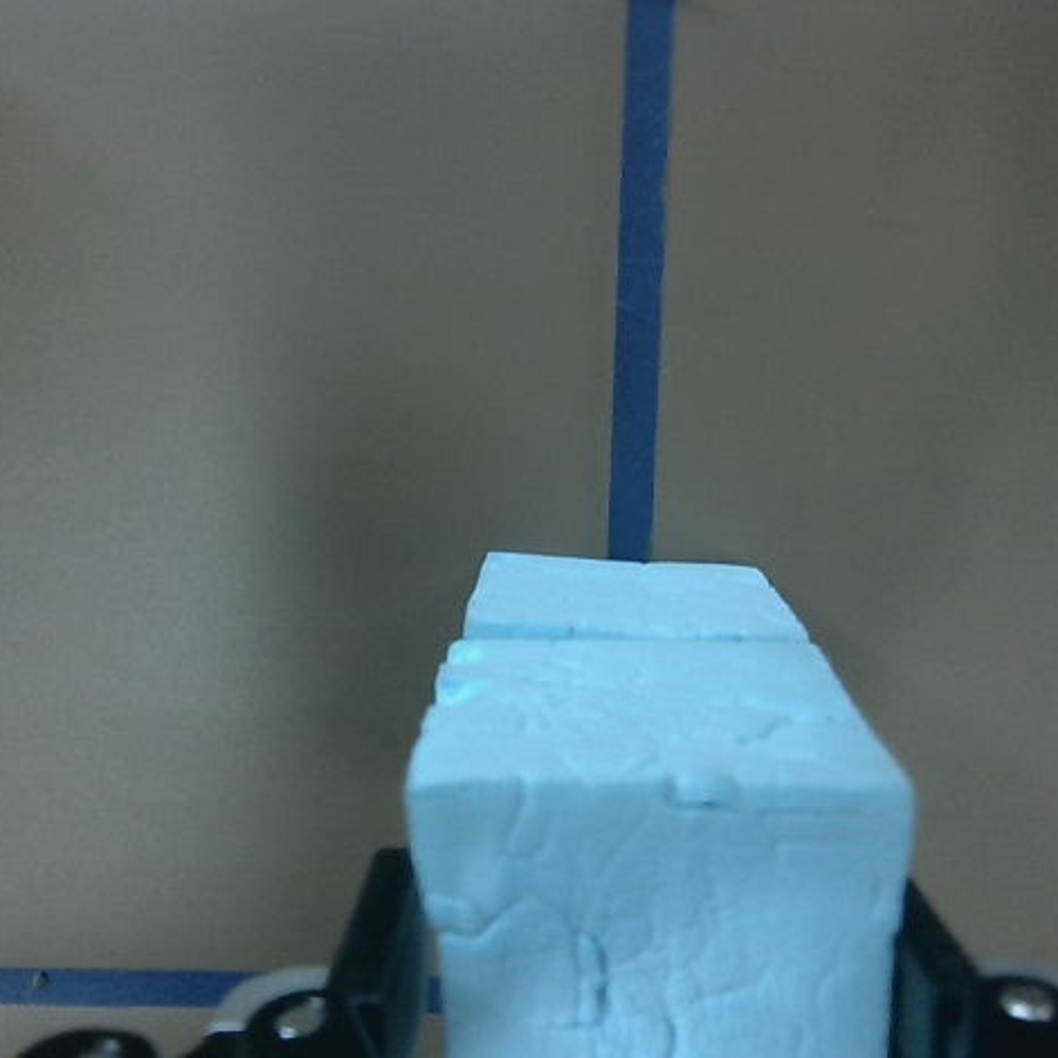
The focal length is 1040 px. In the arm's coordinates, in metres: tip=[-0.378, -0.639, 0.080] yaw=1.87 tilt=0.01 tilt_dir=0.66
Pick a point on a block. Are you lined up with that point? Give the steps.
Block: pixel (529, 596)
Going straight down, the gripper lands at: (628, 896)
Offset right in the picture ≈ -0.015 m
Offset up in the picture ≈ 0.038 m
Picture right, in the arm's axes = (cos(yaw), sin(yaw)) = (cos(1.87), sin(1.87)) = (-0.295, 0.956)
Picture up, in the arm's axes = (-sin(yaw), cos(yaw)) = (-0.956, -0.295)
Move = offset right · picture right + offset up · picture up = -0.015 · (-0.295, 0.956) + 0.038 · (-0.956, -0.295) = (-0.032, -0.026) m
Goal = tip + move = (-0.378, -0.639) + (-0.032, -0.026) = (-0.410, -0.665) m
Length of the move = √((-0.032)² + (-0.026)²) = 0.041 m
Lined up (within 0.02 m)? 0.041 ≥ 0.02, so no
